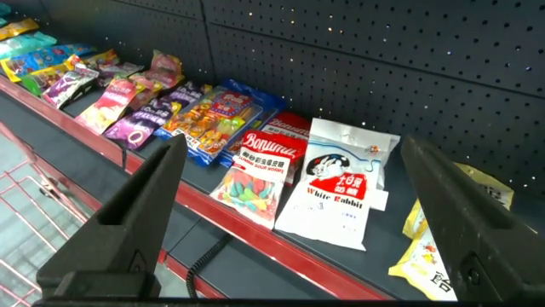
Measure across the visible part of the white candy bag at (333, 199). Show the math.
Real size ≈ 20.4 cm
Edge pixels: (323, 241), (352, 126)
Apparent size = √((352 - 323)² + (241 - 126)²) = 119 px
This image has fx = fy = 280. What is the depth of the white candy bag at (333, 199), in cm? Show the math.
Depth = focal length · real size / apparent size = 280 · 20.4 / 119 = 48.0 cm
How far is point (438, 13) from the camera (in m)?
0.389
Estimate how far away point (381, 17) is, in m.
0.431
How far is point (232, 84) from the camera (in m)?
0.665
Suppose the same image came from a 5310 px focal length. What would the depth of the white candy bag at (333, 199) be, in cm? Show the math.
Depth = focal length · real size / apparent size = 5310 · 20.4 / 119 = 910.3 cm
